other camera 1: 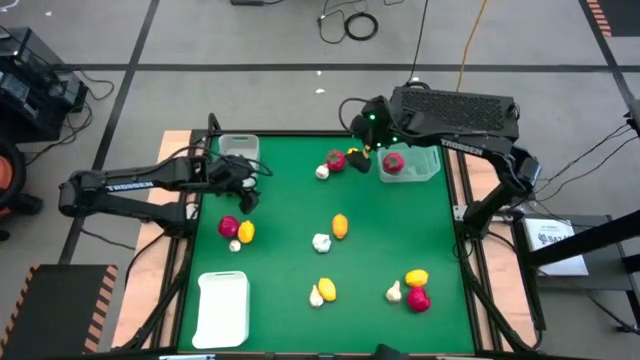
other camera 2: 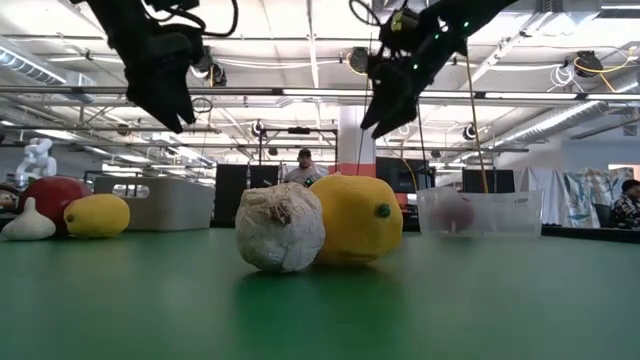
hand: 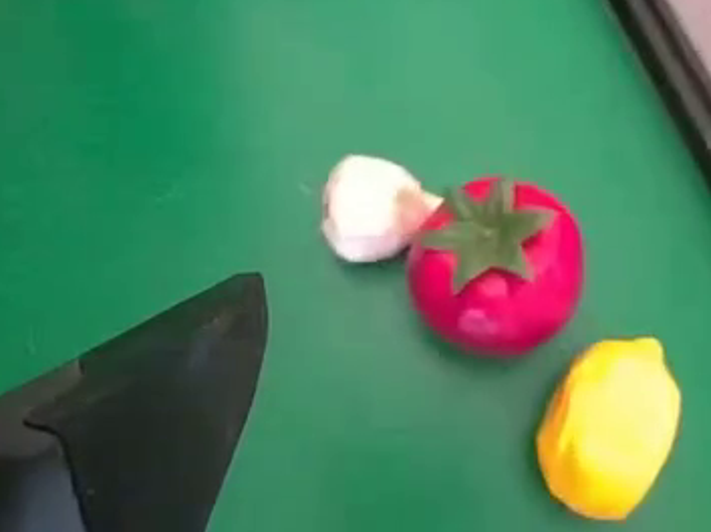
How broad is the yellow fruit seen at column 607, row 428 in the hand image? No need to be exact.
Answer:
5 centimeters
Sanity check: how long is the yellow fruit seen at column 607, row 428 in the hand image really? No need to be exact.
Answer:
7 centimeters
